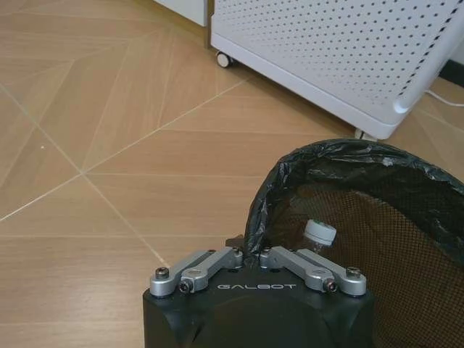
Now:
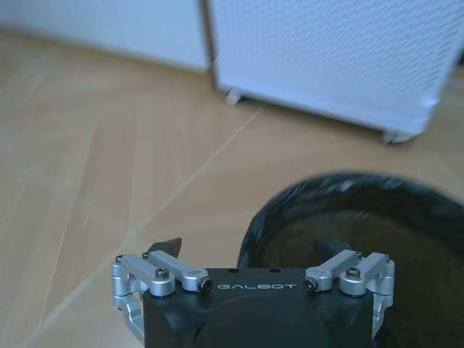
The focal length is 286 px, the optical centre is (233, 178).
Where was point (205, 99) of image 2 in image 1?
[196, 55]
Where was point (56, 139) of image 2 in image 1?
[33, 59]
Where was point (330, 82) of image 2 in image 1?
[315, 67]
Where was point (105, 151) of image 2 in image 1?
[80, 83]
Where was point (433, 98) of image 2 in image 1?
[405, 108]
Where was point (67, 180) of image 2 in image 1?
[34, 103]
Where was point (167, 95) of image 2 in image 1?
[159, 41]
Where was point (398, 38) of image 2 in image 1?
[386, 38]
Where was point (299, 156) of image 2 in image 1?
[268, 134]
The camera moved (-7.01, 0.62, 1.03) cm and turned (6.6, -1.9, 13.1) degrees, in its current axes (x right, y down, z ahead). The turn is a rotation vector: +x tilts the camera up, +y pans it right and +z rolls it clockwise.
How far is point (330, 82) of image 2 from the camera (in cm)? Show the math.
In image 1: (315, 67)
Lens distortion: small
Corrected for the turn = (315, 67) rotated by (-6.6, 1.9, -13.1) degrees = (299, 86)
Shift in x = 299 - 330 = -31 px
Pixels from centre = 299 - 233 = 66 px
Depth = (focal length * move right - pixels from centre * move ahead) / shift = (286 * (-7.01) - 66 * 1.03) / (-31) = (-2004.86 - 67.98) / (-31) = -2072.84 / (-31) = 66.9 cm
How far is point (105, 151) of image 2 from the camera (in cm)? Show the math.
In image 1: (80, 83)
Lens distortion: small
Corrected for the turn = (80, 83) rotated by (-6.6, 1.9, -13.1) degrees = (82, 154)
Shift in x = 82 - 105 = -23 px
Pixels from centre = 82 - 233 = -151 px
Depth = (focal length * move right - pixels from centre * move ahead) / shift = (286 * (-7.01) - (-151) * 1.03) / (-23) = (-2004.86 - (-155.53)) / (-23) = -1849.33 / (-23) = 80.4 cm
